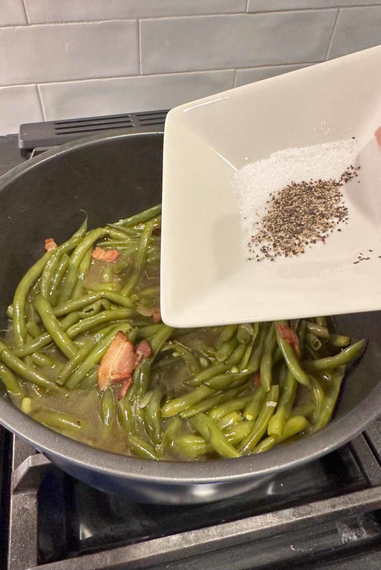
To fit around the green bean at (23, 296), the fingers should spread 9 millimeters.
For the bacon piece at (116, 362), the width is 24 millimeters.
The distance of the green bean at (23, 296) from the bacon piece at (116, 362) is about 97 millimeters.
